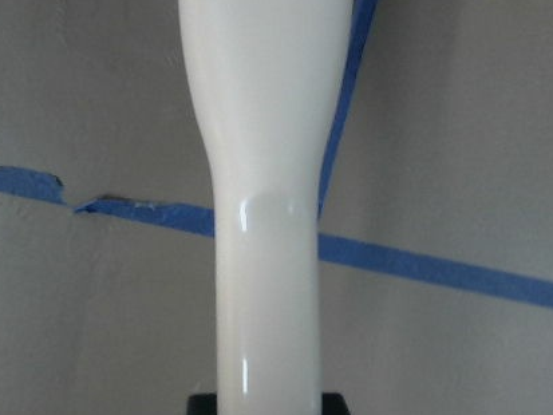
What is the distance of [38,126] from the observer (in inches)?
7.89

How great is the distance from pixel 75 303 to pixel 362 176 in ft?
0.361

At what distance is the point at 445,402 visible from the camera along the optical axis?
0.239 metres

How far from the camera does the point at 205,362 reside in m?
0.226

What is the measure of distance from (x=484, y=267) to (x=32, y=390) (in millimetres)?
170

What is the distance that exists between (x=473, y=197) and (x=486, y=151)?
0.052ft

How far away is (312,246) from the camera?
13.7cm

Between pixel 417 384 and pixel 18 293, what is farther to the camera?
pixel 417 384

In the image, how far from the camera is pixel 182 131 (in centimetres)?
20.5

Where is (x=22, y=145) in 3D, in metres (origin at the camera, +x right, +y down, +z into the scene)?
(-0.085, -0.021, 0.201)

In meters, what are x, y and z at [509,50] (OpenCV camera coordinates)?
(0.075, -0.051, 0.209)

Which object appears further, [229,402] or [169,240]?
[169,240]

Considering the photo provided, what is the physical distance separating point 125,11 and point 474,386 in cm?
18.2

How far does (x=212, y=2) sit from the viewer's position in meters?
0.129

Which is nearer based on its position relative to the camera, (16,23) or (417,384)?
(16,23)

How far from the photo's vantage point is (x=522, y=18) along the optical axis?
0.678ft

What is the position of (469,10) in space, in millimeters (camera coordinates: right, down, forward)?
(61, -63, 204)

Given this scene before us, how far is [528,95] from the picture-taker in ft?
0.699

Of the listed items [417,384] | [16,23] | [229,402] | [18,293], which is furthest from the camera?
[417,384]

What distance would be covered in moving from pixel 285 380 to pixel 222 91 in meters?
0.063

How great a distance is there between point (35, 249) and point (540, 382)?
0.191 metres

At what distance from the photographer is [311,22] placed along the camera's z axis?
0.131 metres

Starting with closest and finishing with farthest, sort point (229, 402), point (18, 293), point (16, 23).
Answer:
point (229, 402) < point (16, 23) < point (18, 293)
